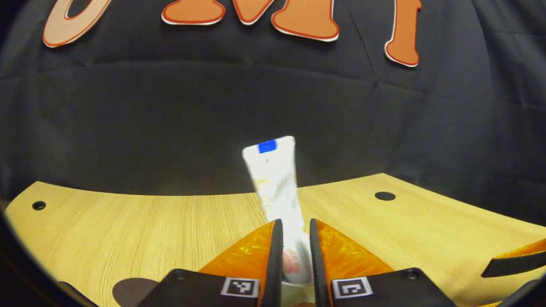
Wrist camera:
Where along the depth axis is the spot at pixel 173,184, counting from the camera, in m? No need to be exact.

The camera sees the spot at pixel 173,184 at a depth of 0.46 m.

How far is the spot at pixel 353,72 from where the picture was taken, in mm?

The estimated depth of the spot at pixel 353,72 from the camera is 462 mm.

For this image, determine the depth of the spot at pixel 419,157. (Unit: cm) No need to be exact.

The camera is separated from the spot at pixel 419,157 by 71 cm.

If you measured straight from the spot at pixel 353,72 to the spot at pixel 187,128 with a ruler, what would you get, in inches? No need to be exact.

The straight-line distance between the spot at pixel 353,72 and the spot at pixel 187,128 is 17 in.

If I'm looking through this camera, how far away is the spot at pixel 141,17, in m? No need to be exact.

The distance from the camera to the spot at pixel 141,17 is 0.27 m.

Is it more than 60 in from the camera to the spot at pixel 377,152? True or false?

False.

